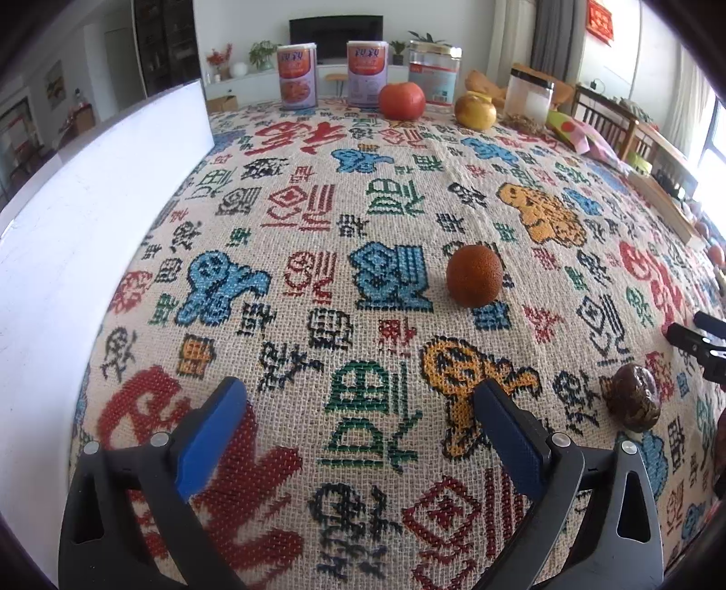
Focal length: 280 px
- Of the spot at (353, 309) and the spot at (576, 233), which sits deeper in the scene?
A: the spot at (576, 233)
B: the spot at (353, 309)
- A
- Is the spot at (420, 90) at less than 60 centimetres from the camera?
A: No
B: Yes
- B
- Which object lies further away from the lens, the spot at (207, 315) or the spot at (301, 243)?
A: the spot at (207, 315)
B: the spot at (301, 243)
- B
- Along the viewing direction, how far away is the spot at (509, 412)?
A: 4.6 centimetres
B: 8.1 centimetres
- B
